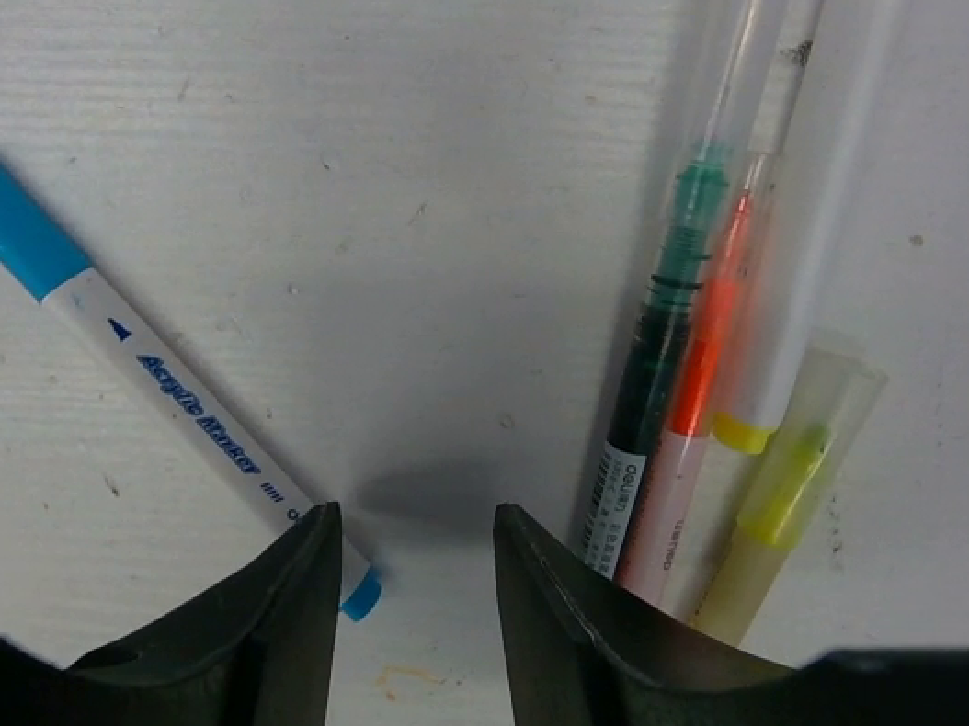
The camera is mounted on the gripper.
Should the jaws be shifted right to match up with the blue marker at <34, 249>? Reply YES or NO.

NO

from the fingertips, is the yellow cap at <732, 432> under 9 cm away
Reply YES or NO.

YES

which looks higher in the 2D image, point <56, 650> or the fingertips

the fingertips

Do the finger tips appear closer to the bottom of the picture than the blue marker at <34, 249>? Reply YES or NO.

YES

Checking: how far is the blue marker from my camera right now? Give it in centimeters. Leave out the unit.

13.6

